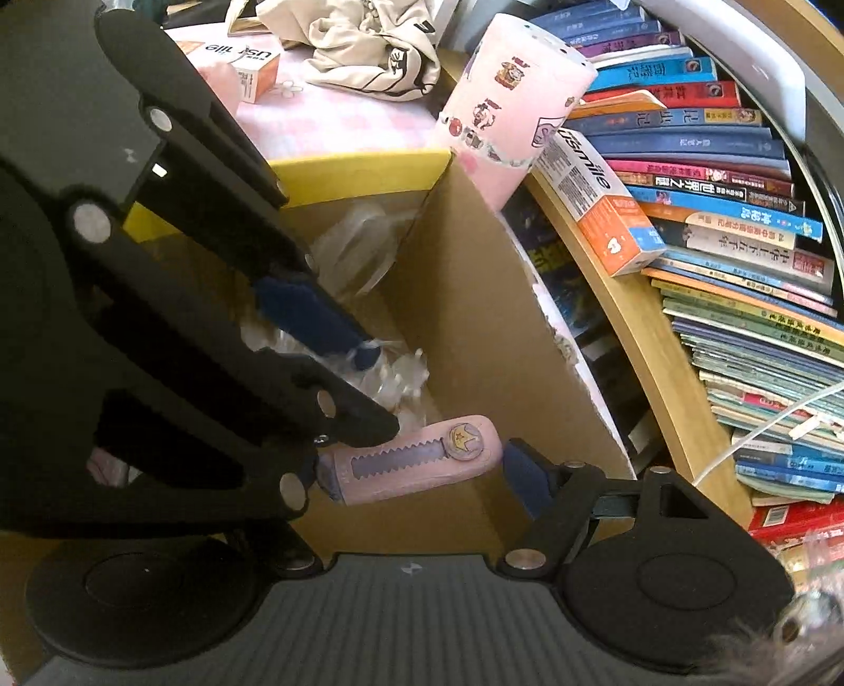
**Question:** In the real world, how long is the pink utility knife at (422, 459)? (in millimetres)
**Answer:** A ruler laid along the pink utility knife at (422, 459) would read about 68 millimetres.

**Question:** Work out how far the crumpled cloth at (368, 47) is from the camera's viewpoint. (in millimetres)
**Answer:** The crumpled cloth at (368, 47) sits 331 millimetres from the camera.

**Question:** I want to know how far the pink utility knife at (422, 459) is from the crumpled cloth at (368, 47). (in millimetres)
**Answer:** The distance from the pink utility knife at (422, 459) to the crumpled cloth at (368, 47) is 417 millimetres.

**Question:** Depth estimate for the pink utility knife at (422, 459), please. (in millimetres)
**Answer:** The distance between the lens and the pink utility knife at (422, 459) is 137 millimetres.

